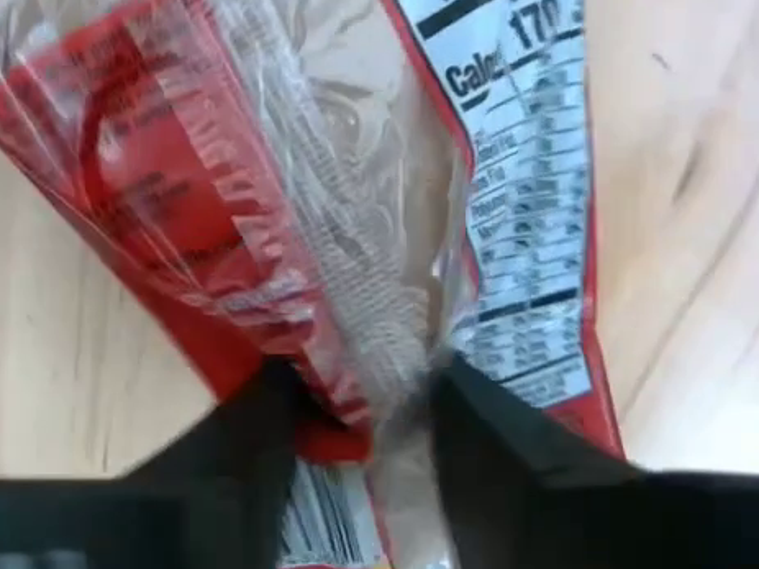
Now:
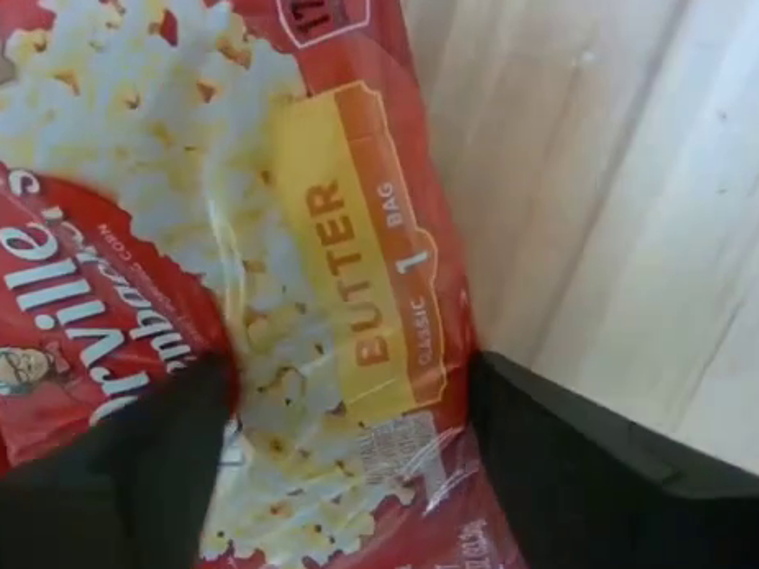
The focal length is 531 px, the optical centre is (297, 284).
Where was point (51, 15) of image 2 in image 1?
out of view
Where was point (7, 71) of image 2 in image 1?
out of view
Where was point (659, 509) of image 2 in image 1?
on the gripper
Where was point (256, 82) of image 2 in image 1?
out of view
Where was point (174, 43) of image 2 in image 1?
out of view
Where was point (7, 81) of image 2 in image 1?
out of view
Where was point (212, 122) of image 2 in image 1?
out of view
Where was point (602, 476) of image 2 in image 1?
on the gripper
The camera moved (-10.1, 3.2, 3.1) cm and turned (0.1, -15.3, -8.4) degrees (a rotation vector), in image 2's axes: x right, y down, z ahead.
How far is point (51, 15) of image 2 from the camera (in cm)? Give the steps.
Match in image 1: out of view, so can't triangulate
Depth by eye: about 8.4 cm
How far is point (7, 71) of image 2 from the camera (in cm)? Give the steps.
Match in image 1: out of view, so can't triangulate
Depth by eye: about 8.6 cm
